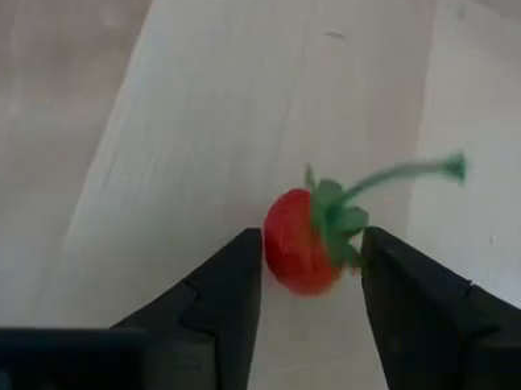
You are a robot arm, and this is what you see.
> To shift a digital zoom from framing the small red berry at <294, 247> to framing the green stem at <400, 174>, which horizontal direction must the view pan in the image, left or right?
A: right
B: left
A
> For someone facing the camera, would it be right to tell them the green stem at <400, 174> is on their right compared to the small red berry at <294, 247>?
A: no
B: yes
A
